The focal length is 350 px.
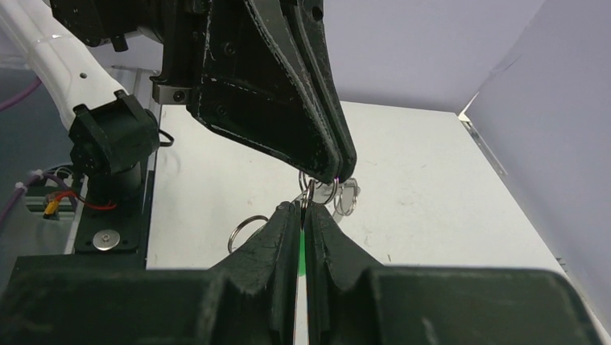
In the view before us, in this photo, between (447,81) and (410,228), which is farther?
(447,81)

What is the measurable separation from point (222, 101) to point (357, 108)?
2.139 feet

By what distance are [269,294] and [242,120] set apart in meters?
0.11

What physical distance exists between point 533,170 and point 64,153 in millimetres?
875

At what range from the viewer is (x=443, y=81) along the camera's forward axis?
827mm

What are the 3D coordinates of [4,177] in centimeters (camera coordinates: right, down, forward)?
(-39.2, 0.6, 45.4)

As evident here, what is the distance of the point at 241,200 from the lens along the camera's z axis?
538 mm

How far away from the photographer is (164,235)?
1.528ft

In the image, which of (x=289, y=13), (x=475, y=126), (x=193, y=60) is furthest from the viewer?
(x=475, y=126)

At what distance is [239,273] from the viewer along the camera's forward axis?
0.07 meters

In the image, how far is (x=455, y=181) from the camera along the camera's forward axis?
2.346 ft

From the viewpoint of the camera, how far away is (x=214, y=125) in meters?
0.17

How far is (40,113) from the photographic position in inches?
21.17

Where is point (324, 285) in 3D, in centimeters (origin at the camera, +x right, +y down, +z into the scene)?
(0.4, 2.6, 7.9)

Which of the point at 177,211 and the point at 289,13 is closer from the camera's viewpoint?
the point at 289,13

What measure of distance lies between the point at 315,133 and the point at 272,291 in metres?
0.08

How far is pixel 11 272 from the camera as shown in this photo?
1.260ft

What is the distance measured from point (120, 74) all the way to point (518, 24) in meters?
0.82

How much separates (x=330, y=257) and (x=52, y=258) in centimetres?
44.2

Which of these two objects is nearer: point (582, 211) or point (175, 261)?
point (175, 261)

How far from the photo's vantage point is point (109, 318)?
31 mm

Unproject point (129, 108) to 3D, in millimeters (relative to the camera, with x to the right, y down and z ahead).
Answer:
(-200, -73, 396)

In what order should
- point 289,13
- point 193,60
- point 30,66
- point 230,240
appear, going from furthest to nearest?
point 230,240
point 30,66
point 193,60
point 289,13
